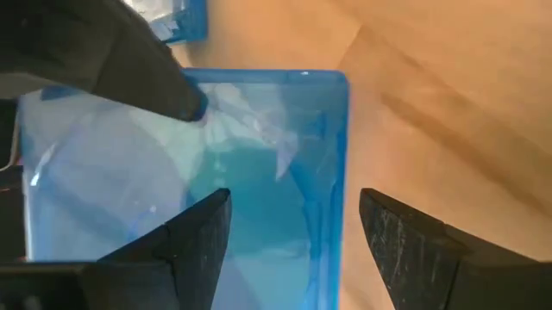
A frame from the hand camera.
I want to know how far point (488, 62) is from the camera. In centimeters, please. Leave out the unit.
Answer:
8.6
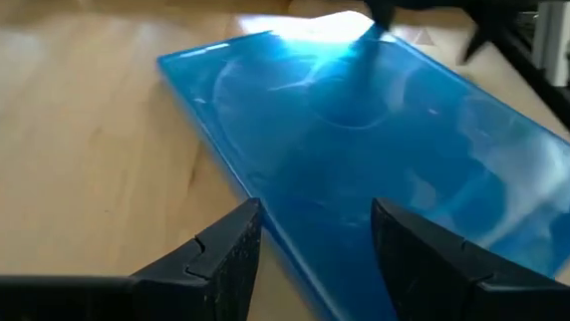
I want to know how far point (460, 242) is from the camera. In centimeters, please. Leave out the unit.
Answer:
7.2
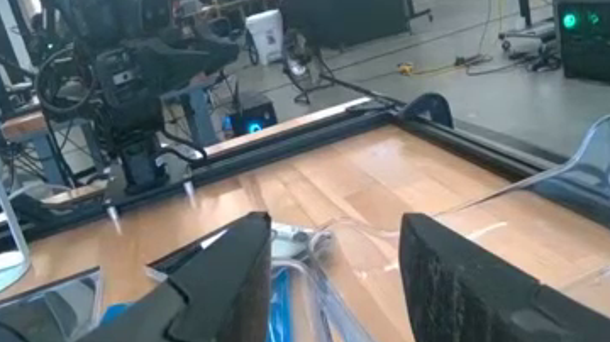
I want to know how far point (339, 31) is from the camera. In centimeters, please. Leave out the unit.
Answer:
462.0
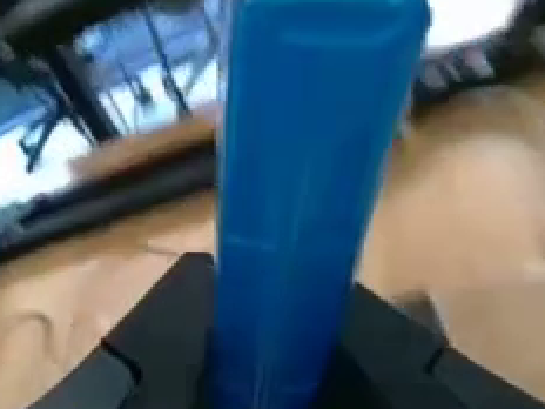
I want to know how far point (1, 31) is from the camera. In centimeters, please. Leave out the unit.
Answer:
100.1
